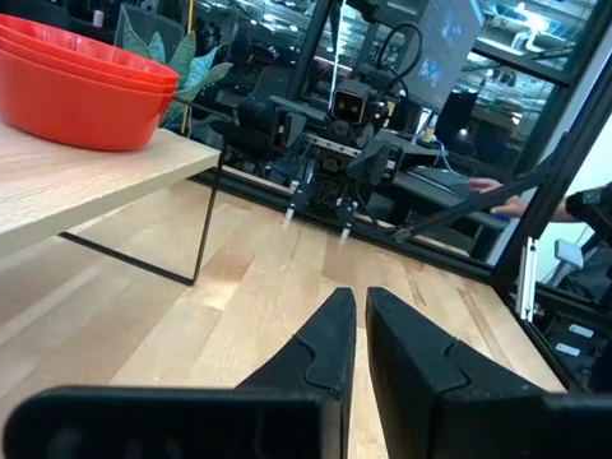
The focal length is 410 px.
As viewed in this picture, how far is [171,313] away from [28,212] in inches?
8.67

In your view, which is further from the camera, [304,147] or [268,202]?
[268,202]

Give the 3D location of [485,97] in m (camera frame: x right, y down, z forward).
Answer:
(1.101, -0.812, 2.527)

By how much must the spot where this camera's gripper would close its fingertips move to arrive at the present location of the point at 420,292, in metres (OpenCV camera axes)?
(0.161, 0.076, 0.514)

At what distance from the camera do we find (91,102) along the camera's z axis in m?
0.260

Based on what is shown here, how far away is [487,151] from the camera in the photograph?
256.0 centimetres

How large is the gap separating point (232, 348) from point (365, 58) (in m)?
0.530

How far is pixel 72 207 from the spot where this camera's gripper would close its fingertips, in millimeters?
154

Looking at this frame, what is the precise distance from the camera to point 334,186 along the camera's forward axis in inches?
28.85

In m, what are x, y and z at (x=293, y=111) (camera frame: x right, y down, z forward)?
(-0.017, -0.162, 0.569)

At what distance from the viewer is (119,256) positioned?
0.434 metres

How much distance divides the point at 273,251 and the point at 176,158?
11.20 inches

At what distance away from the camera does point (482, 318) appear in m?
0.615

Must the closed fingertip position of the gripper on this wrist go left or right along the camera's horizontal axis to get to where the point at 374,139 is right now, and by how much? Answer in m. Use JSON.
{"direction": "right", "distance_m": 0.082}

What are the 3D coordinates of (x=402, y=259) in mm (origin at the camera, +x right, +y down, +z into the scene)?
(171, 54, 735)

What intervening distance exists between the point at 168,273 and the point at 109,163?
7.85 inches

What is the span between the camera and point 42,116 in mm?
258

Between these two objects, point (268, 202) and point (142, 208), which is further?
point (268, 202)

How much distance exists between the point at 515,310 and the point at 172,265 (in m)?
0.564

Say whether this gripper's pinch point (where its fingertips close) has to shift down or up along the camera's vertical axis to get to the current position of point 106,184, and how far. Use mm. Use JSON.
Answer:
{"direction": "up", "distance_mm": 46}

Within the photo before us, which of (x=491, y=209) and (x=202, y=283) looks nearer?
(x=202, y=283)

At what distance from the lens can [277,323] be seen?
42.3 cm

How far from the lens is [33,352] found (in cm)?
29.3

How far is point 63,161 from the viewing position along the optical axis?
9.51 inches

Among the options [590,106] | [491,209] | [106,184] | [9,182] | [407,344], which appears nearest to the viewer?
[407,344]

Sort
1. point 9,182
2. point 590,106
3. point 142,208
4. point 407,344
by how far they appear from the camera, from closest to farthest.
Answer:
point 407,344
point 9,182
point 142,208
point 590,106

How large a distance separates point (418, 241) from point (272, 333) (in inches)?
19.25
